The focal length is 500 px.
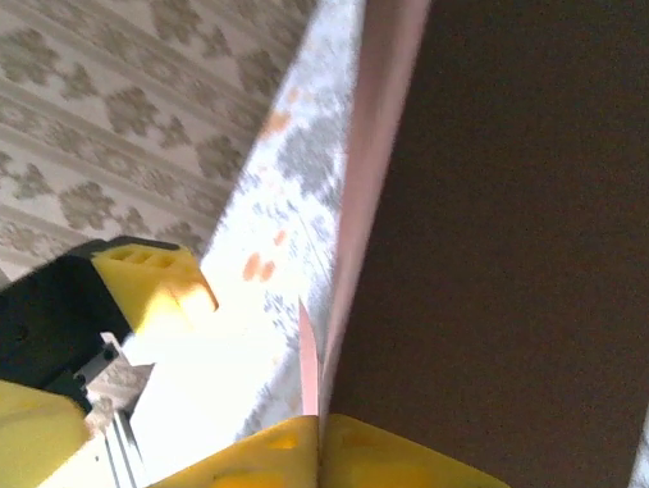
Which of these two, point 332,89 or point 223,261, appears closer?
point 332,89

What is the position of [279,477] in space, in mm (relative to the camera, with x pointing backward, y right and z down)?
(-69, -6, 33)

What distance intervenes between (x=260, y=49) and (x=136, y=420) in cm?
56.1

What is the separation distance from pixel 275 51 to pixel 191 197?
258 mm

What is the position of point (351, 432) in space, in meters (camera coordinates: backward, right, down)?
(-0.082, 0.004, 0.031)

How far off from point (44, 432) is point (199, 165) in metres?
0.629

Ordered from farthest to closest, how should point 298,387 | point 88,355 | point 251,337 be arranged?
point 251,337 → point 298,387 → point 88,355

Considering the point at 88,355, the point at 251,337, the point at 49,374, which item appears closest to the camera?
the point at 49,374

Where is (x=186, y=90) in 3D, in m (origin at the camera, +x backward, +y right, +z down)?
(-0.708, -0.197, -0.218)

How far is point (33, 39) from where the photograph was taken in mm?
605

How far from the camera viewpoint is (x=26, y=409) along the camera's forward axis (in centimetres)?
13.7

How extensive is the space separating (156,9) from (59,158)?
23.9 centimetres

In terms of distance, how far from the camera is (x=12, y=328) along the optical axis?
203mm

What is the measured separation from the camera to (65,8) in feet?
2.023

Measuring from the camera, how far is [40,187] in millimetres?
634

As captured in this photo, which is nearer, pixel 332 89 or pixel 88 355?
pixel 88 355

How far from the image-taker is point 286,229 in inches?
20.92

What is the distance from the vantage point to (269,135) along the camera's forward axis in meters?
0.667

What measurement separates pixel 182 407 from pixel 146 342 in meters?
0.373

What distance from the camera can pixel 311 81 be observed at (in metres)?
0.625

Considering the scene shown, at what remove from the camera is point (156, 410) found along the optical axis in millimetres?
621

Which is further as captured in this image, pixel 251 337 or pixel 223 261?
pixel 223 261

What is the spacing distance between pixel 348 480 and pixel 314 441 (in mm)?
13
